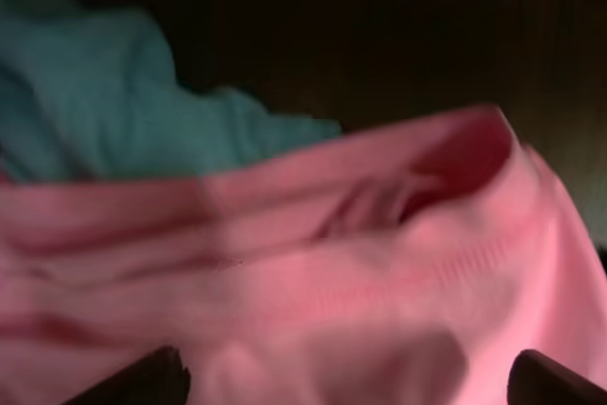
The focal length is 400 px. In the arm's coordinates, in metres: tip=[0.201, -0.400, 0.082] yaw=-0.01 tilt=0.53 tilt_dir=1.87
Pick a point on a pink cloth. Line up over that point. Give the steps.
Pink cloth: pixel (352, 273)
Where the gripper would land: (367, 335)
Offset right in the picture ≈ -0.004 m
Offset up in the picture ≈ 0.021 m
Picture right, in the arm's axes = (cos(yaw), sin(yaw)) = (cos(-0.01), sin(-0.01)) = (1.000, -0.010)
Picture up, in the arm's axes = (-sin(yaw), cos(yaw)) = (0.010, 1.000)
Move = offset right × picture right + offset up × picture up = -0.004 × (1.000, -0.010) + 0.021 × (0.010, 1.000) = (-0.004, 0.021) m
Goal = tip + move = (0.201, -0.400) + (-0.004, 0.021) = (0.197, -0.379) m
Distance to move = √((-0.004)² + 0.021²) = 0.021 m
Lined up already (within 0.02 m)? 0.021 ≥ 0.02, so no
